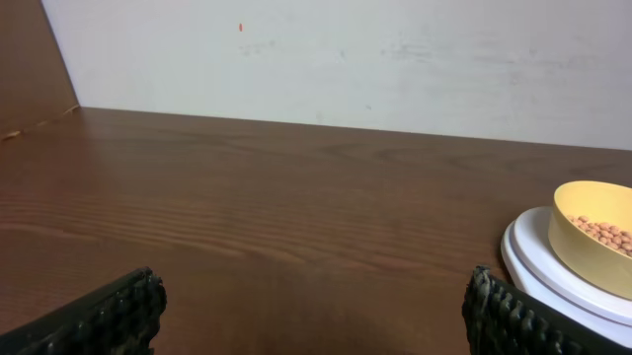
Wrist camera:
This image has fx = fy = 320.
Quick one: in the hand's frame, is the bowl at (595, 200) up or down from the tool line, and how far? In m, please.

down 0.085

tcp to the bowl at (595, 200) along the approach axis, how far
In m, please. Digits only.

0.201

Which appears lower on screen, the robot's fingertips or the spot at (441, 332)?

the spot at (441, 332)

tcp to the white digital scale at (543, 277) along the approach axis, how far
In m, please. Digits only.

0.136

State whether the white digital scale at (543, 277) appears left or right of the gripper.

right

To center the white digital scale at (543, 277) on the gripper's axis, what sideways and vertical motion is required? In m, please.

right 0.193, then down 0.124

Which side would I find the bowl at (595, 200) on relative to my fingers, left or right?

right

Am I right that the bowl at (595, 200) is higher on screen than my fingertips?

yes

